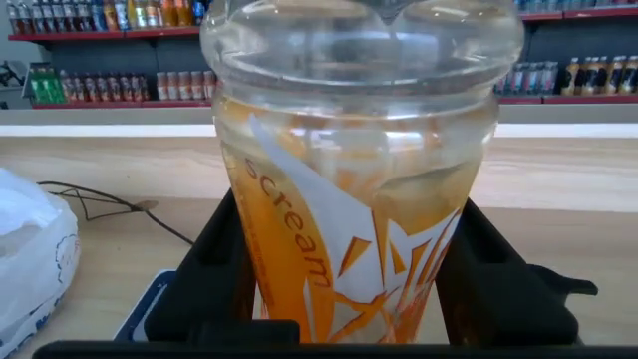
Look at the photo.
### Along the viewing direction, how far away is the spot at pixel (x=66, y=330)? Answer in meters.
Somewhere near 0.361 m.

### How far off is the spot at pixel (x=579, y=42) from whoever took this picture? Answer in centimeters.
I'd estimate 183.8 cm.

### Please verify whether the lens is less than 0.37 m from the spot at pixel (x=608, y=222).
no

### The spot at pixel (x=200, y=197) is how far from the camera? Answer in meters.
Around 0.643 m.

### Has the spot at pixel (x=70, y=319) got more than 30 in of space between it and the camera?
no

